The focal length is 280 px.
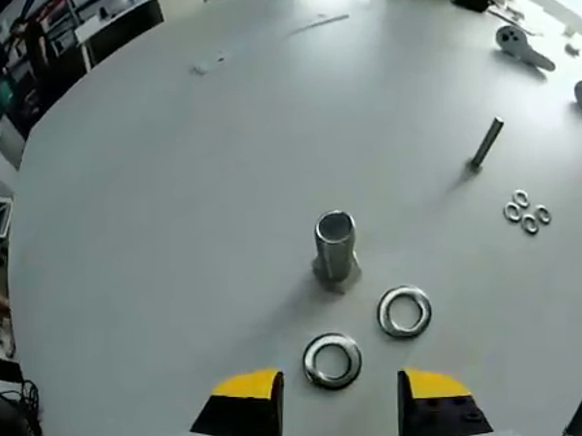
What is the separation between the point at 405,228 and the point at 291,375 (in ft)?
0.414

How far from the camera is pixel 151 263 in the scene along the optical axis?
8.01 inches

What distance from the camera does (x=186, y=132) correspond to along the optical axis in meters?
0.277

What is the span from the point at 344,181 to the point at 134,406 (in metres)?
0.241

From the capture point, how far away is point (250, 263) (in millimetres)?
189

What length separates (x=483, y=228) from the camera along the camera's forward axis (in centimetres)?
17.3

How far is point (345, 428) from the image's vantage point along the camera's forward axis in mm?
126

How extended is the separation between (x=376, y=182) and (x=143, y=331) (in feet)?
0.700

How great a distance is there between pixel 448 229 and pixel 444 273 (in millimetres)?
35

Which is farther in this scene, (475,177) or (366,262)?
(475,177)

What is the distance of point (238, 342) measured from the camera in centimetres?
16.3

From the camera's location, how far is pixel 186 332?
6.75 inches

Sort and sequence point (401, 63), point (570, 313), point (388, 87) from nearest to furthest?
point (570, 313)
point (388, 87)
point (401, 63)

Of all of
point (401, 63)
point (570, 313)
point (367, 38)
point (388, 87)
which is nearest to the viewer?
point (570, 313)

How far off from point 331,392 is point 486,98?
351 millimetres

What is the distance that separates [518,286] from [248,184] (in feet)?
0.743

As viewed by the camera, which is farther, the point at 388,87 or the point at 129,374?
the point at 388,87

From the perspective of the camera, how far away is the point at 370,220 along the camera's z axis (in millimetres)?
191

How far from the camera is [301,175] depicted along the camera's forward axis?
22.0 cm

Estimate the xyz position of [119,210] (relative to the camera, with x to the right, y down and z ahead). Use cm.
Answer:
(-17.5, -1.3, 24.1)

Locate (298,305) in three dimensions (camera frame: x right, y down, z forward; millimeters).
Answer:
(4, 55, 169)

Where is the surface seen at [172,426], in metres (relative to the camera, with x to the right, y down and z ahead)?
(-0.091, 0.138, 0.139)
